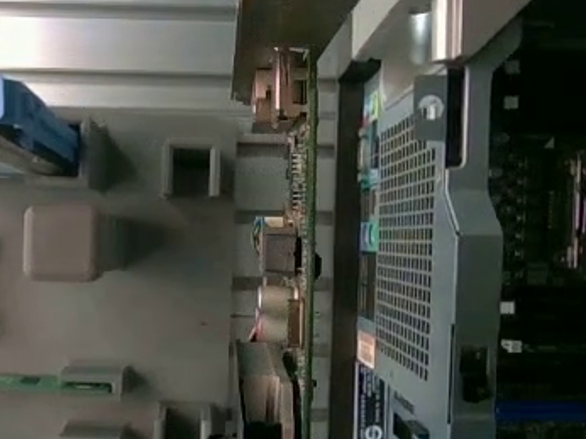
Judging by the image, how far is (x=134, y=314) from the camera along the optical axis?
38.4cm

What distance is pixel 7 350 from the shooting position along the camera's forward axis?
0.374 m

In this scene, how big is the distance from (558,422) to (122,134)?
307 mm

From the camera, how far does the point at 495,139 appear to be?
15.52 inches

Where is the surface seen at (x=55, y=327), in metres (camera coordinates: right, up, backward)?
(-0.140, -0.063, -0.378)

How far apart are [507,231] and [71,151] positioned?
0.247 metres

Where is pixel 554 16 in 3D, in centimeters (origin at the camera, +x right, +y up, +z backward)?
(12.6, 9.8, -34.1)

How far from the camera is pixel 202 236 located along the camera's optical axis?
0.391 meters

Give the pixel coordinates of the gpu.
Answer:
(281, 256)

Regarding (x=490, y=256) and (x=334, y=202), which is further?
(x=334, y=202)

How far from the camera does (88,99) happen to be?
0.391 metres

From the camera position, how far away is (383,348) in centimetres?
33.1

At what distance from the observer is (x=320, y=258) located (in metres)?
0.398

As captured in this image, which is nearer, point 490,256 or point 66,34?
point 490,256

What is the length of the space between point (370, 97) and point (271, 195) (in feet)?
0.261

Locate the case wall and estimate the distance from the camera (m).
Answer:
(425,226), 0.272 m

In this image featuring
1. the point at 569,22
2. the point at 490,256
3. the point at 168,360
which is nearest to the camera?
the point at 490,256

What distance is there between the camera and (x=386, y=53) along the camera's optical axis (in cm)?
34.0

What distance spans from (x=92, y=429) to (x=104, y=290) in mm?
81
